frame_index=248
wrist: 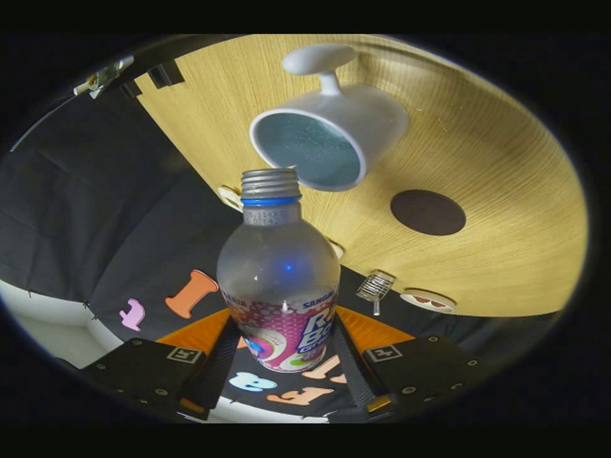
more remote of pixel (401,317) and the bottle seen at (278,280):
pixel (401,317)
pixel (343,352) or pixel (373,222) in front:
pixel (343,352)
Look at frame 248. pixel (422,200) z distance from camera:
178 millimetres
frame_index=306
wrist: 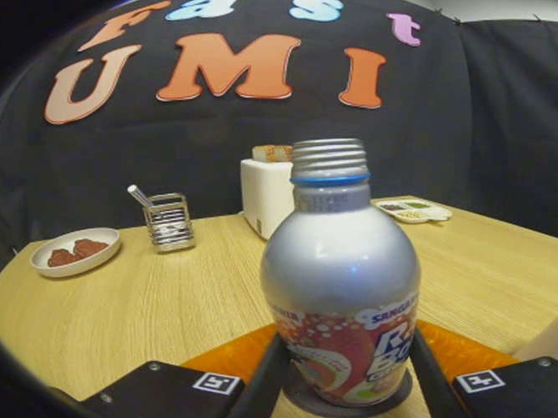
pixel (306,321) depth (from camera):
87 millimetres
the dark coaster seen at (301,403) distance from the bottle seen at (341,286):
111 millimetres
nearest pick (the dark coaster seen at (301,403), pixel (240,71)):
the dark coaster seen at (301,403)
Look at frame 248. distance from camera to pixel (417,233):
228 millimetres
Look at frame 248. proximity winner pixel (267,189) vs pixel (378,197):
pixel (267,189)
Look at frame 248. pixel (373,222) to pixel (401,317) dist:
590 millimetres
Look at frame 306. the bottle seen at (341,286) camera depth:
80 millimetres
